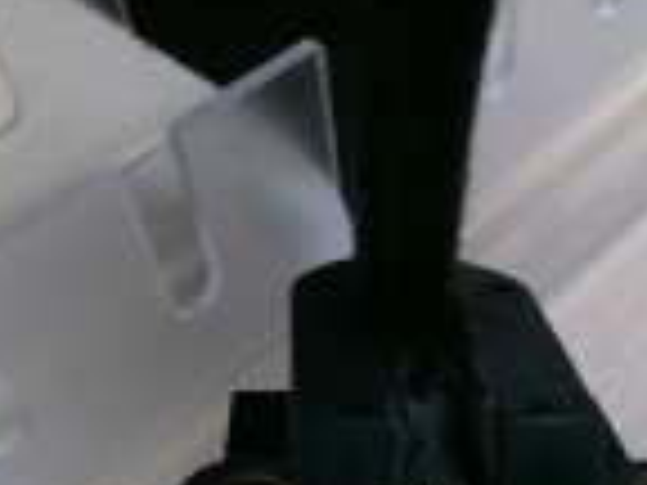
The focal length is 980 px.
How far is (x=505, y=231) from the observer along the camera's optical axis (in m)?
0.217

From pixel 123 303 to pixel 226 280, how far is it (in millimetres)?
23

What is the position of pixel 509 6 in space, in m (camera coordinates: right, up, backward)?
(0.036, 0.045, -0.189)

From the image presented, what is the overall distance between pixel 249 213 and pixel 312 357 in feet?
0.258

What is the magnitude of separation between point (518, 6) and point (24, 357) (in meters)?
0.113

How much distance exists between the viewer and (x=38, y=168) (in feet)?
0.701

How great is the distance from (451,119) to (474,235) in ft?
0.469

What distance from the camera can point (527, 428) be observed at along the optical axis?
0.078m

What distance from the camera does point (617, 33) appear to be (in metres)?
0.231

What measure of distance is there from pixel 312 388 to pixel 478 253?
133 millimetres

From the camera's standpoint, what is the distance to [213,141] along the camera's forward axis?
0.149 m

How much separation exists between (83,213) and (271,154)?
0.119ft

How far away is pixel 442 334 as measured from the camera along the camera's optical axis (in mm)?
94

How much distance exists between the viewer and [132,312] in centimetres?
15.9

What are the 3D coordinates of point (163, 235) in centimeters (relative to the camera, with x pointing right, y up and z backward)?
(-2.5, 0.1, -15.4)

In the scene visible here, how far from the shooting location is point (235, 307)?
0.180 meters

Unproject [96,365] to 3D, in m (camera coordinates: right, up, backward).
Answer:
(-0.037, -0.021, -0.160)

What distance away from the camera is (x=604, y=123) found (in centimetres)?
23.8
